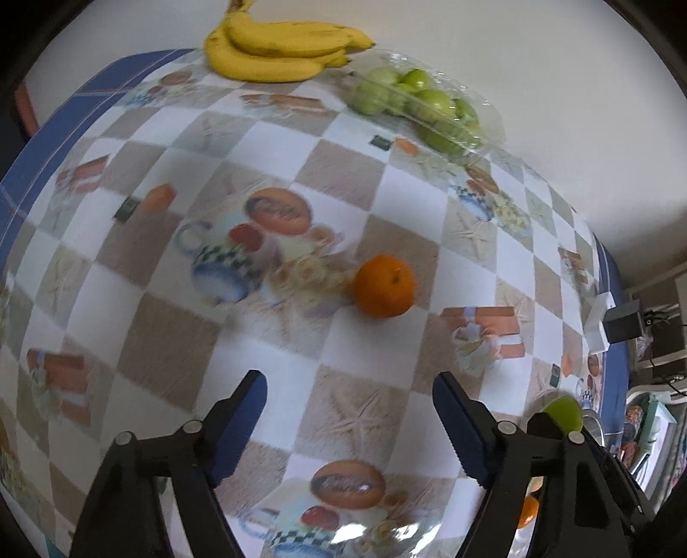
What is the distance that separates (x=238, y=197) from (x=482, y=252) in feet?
0.724

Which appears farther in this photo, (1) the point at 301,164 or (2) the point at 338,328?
(1) the point at 301,164

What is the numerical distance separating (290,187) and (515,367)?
252 millimetres

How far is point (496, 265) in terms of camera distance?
228 mm

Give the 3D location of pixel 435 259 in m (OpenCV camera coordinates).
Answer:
(0.072, -0.035, 0.209)

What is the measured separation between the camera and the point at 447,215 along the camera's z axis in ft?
0.742

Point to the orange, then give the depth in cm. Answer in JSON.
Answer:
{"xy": [385, 286], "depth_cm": 15.5}

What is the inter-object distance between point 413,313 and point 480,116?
0.990 feet

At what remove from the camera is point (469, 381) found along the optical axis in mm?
189

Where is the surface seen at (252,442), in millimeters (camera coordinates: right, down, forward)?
(-60, 87, 140)

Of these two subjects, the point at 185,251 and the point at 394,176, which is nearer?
the point at 185,251

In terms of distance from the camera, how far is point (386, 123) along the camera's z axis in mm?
248

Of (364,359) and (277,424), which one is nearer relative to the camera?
(277,424)

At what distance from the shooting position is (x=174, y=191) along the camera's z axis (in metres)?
0.166

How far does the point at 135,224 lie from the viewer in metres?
0.151

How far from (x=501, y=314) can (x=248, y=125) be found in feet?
0.982

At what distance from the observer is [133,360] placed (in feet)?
0.427

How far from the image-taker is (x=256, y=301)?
6.47 inches
